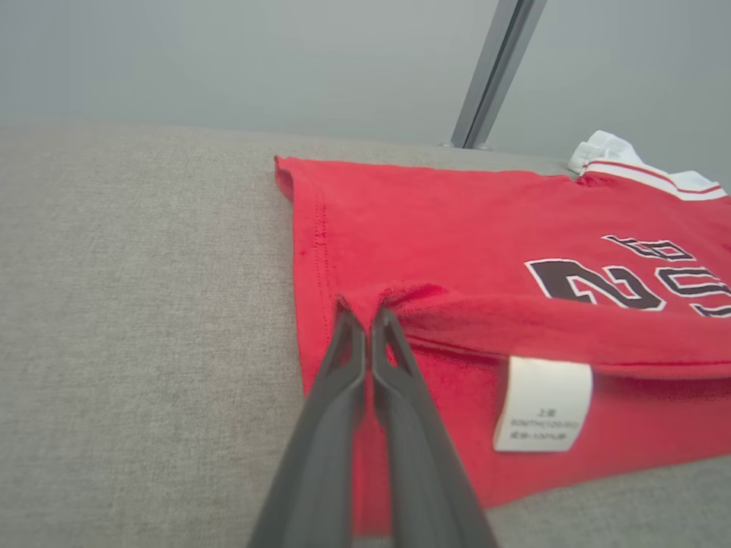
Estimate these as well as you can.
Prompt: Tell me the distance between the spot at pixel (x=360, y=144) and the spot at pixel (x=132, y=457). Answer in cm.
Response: about 27 cm

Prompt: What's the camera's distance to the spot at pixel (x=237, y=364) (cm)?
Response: about 15 cm

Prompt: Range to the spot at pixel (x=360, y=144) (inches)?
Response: about 13 in

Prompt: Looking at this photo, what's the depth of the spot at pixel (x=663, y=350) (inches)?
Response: about 5 in

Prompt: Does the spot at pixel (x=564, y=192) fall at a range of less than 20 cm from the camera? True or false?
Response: false

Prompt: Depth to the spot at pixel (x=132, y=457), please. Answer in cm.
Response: about 12 cm

